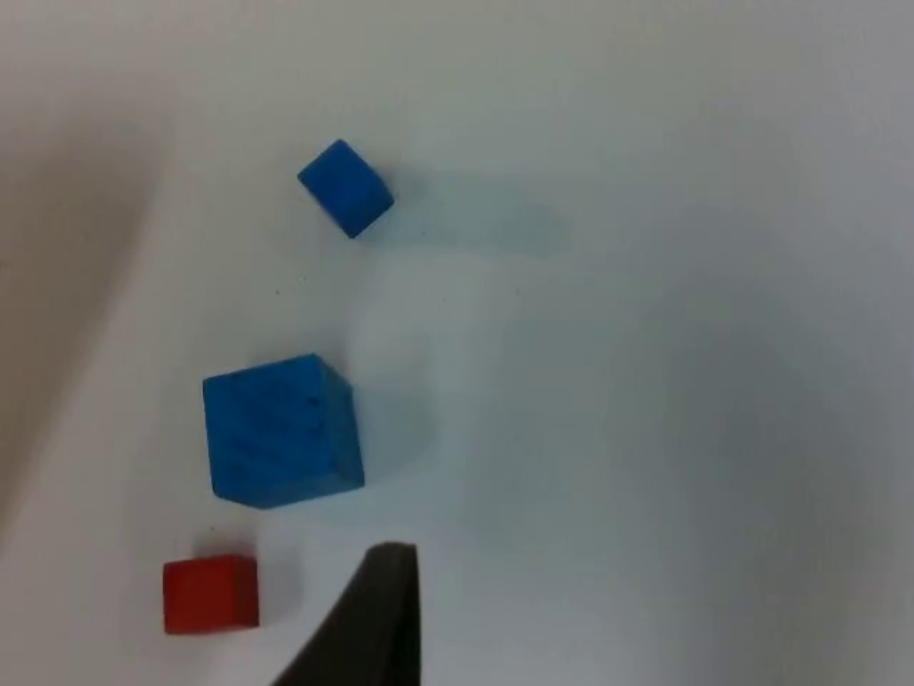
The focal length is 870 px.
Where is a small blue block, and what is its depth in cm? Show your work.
Position in the image: (346, 189)
Endpoints: (318, 154), (375, 219)
Span in pixels = sqrt((375 - 318)**2 + (219 - 154)**2) = 86 px
True span ~ 3.9 cm
Depth = focal length * true span / span in pixels = 870 * 3.9 / 86 = 39.5 cm
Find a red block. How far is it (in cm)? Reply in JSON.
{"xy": [210, 595], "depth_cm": 35.2}
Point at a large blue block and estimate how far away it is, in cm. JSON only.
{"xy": [279, 430], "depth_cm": 34.6}
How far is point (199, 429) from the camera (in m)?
0.405
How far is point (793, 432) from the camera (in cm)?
36.3
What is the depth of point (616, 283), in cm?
39.4
